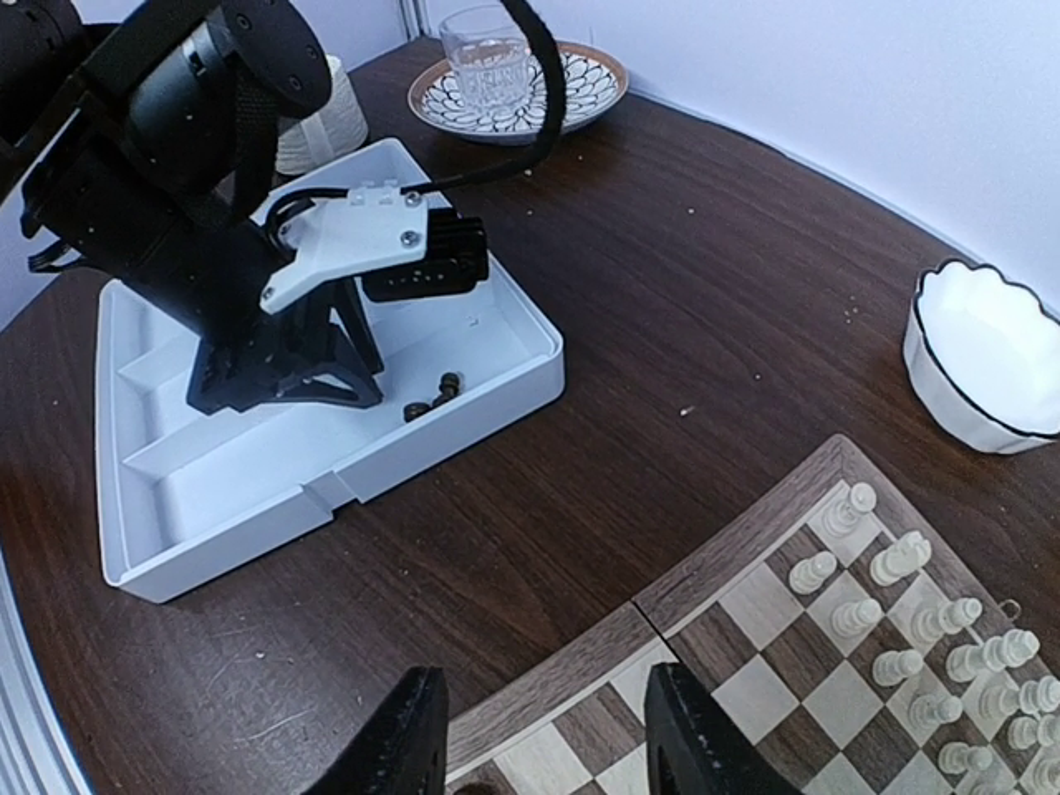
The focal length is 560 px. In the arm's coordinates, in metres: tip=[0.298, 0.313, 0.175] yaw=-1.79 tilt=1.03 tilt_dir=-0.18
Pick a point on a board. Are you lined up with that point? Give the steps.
Board: pixel (560, 732)
Spot straight below the gripper: (573, 719)
Error right in the image ≈ -0.005 m
Error up in the image ≈ -0.006 m
Image right, in the arm's axes = (cos(yaw), sin(yaw)) = (cos(-1.79), sin(-1.79)) = (-0.217, -0.976)
Image up, in the arm's axes = (-sin(yaw), cos(yaw)) = (0.976, -0.217)
Move = error right × image right + error up × image up = -0.005 × (-0.217, -0.976) + (-0.006) × (0.976, -0.217) = (-0.005, 0.006) m
Goal = tip + move = (0.298, 0.313) + (-0.005, 0.006) = (0.293, 0.319) m
Distance to move = √((-0.005)² + 0.006²) = 0.008 m
Lined up (within 0.02 m)? 0.008 < 0.02, so yes
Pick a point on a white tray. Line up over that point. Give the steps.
White tray: pixel (204, 492)
Spot straight below the gripper: (573, 719)
Error right in the image ≈ -0.217 m
Error up in the image ≈ 0.116 m
Image right, in the arm's axes = (cos(yaw), sin(yaw)) = (cos(-1.79), sin(-1.79)) = (-0.217, -0.976)
Image up, in the arm's axes = (-sin(yaw), cos(yaw)) = (0.976, -0.217)
Move = error right × image right + error up × image up = -0.217 × (-0.217, -0.976) + 0.116 × (0.976, -0.217) = (0.160, 0.187) m
Goal = tip + move = (0.298, 0.313) + (0.160, 0.187) = (0.458, 0.500) m
Distance to move = √(0.160² + 0.187²) = 0.246 m
Already lined up (within 0.02 m)? 0.246 ≥ 0.02, so no
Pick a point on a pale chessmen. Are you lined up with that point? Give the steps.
Pale chessmen: pixel (845, 514)
Spot straight below the gripper: (573, 719)
Error right in the image ≈ 0.131 m
Error up in the image ≈ 0.076 m
Image right, in the arm's axes = (cos(yaw), sin(yaw)) = (cos(-1.79), sin(-1.79)) = (-0.217, -0.976)
Image up, in the arm's axes = (-sin(yaw), cos(yaw)) = (0.976, -0.217)
Move = error right × image right + error up × image up = 0.131 × (-0.217, -0.976) + 0.076 × (0.976, -0.217) = (0.046, -0.144) m
Goal = tip + move = (0.298, 0.313) + (0.046, -0.144) = (0.344, 0.169) m
Distance to move = √(0.046² + (-0.144)²) = 0.151 m
Lined up (within 0.02 m)? 0.151 ≥ 0.02, so no
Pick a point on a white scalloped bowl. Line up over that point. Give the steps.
White scalloped bowl: pixel (981, 335)
Spot straight below the gripper: (573, 719)
Error right in the image ≈ 0.302 m
Error up in the image ≈ 0.200 m
Image right, in the arm's axes = (cos(yaw), sin(yaw)) = (cos(-1.79), sin(-1.79)) = (-0.217, -0.976)
Image up, in the arm's axes = (-sin(yaw), cos(yaw)) = (0.976, -0.217)
Move = error right × image right + error up × image up = 0.302 × (-0.217, -0.976) + 0.200 × (0.976, -0.217) = (0.130, -0.338) m
Goal = tip + move = (0.298, 0.313) + (0.130, -0.338) = (0.428, -0.025) m
Distance to move = √(0.130² + (-0.338)²) = 0.362 m
Already lined up (within 0.02 m)? 0.362 ≥ 0.02, so no
